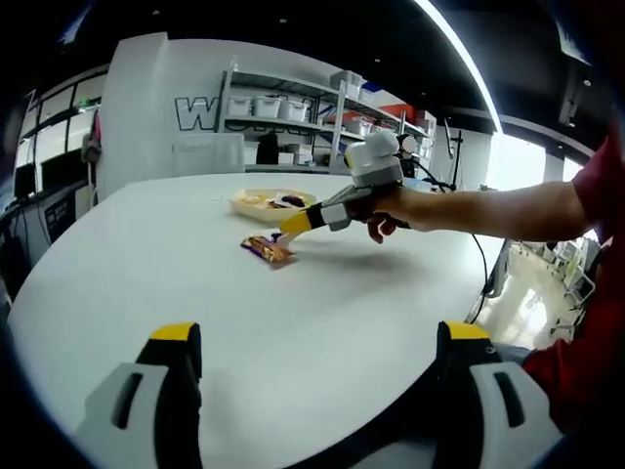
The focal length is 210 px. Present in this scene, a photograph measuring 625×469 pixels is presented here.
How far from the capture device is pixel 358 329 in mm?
175

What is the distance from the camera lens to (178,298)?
0.17 meters

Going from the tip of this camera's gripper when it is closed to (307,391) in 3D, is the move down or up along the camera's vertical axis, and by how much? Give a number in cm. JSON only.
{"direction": "down", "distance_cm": 5.8}

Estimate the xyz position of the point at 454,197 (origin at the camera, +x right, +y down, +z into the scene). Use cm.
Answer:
(19.3, -5.2, 23.8)

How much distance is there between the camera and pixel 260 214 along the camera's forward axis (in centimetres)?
37.7

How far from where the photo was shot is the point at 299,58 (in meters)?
2.19

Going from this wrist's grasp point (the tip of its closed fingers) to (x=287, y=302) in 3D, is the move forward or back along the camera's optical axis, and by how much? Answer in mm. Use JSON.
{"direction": "forward", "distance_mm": 77}

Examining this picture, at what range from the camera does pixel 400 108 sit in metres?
3.59

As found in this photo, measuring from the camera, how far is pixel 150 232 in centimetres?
29.5

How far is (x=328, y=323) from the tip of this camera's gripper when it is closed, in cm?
6.6

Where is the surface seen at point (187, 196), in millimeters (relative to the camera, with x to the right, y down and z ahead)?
(-399, -119, 539)

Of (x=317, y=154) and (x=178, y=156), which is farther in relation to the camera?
(x=317, y=154)

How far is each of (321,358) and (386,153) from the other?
246 mm

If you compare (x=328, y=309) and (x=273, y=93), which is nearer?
(x=328, y=309)

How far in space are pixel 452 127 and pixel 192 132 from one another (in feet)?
18.93

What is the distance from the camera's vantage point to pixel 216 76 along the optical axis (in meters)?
1.80

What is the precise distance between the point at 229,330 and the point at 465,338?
175 millimetres

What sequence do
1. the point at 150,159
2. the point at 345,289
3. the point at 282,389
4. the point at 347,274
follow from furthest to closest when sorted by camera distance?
the point at 150,159, the point at 347,274, the point at 345,289, the point at 282,389

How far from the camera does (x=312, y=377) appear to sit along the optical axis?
125 mm

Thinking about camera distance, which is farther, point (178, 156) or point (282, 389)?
point (178, 156)

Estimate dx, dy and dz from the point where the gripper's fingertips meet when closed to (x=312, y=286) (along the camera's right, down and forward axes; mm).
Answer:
(-2, 8, 107)

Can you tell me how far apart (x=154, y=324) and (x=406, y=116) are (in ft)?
16.43

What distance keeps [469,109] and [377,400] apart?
568.5 centimetres

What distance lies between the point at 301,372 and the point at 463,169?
585.3 cm

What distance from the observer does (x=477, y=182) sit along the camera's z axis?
3.92 meters

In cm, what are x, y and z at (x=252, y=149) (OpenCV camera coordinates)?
(-77.6, -103.7, 227.3)

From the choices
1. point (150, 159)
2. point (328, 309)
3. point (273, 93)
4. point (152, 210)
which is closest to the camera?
point (328, 309)
